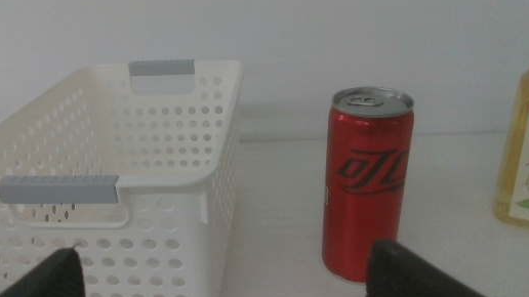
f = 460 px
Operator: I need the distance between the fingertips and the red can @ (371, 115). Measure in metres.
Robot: roughly 0.215 m
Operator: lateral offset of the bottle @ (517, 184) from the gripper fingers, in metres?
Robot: right 0.263 m
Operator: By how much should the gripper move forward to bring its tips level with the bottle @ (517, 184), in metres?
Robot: roughly 0.265 m
